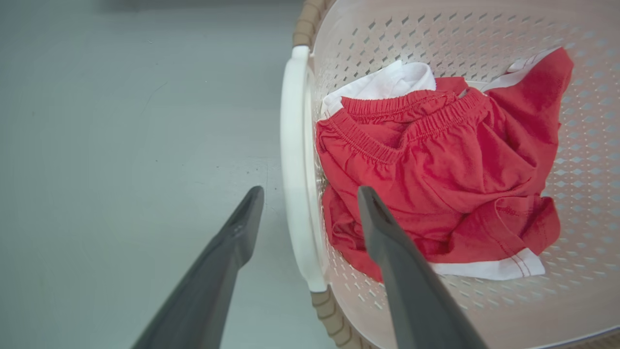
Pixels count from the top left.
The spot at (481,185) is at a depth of 0.190 m.
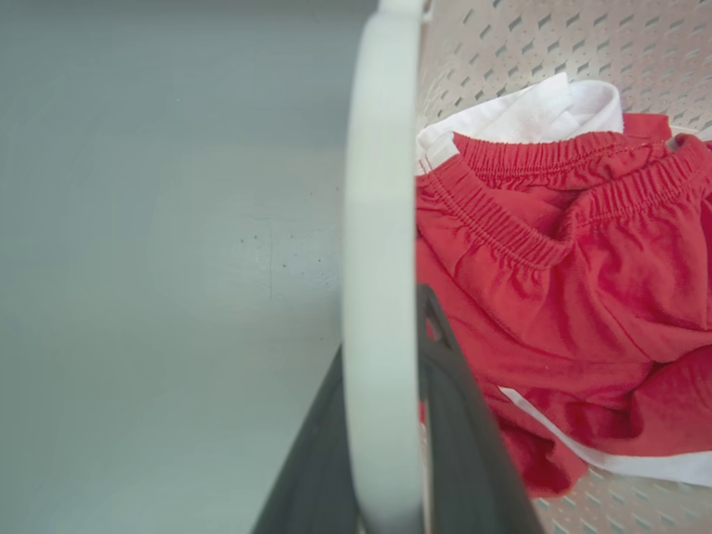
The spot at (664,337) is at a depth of 0.143 m.
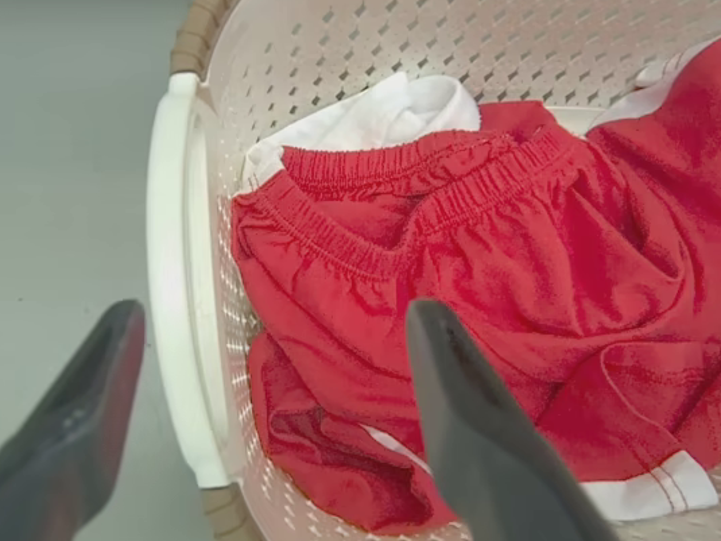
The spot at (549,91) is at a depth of 0.328 m.
